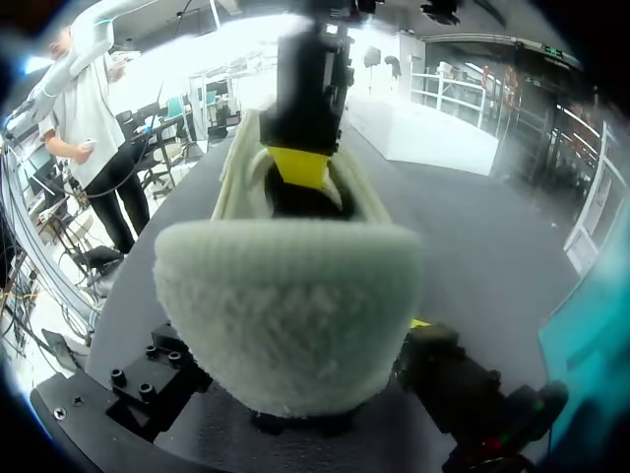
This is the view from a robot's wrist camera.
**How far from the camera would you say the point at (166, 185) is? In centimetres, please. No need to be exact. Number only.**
189

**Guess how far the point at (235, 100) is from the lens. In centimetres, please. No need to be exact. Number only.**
282

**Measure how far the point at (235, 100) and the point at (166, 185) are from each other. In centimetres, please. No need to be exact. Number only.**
202

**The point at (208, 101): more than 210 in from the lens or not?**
Nope

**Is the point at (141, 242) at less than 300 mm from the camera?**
Yep

